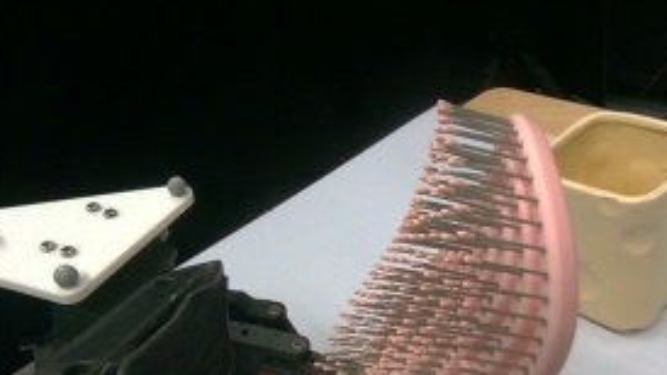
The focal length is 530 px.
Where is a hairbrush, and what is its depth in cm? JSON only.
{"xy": [453, 334], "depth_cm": 13.0}
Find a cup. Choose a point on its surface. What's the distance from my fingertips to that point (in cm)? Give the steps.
Where the fingertips would meet: pixel (442, 290), depth ≈ 11.2 cm
Cup: pixel (631, 157), depth ≈ 33.5 cm
Forward = object depth - fingertip depth = 33.5 - 11.2 = 22.3 cm
Right of the fingertips ≈ 13.8 cm
Down from the fingertips ≈ -7.2 cm
Distance = √(forward² + right² + down²) = √(22.3² + 13.8² + (-7.2)²) = 27.2 cm
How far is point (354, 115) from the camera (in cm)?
132.2
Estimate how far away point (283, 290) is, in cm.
45.1
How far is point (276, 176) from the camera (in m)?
1.250
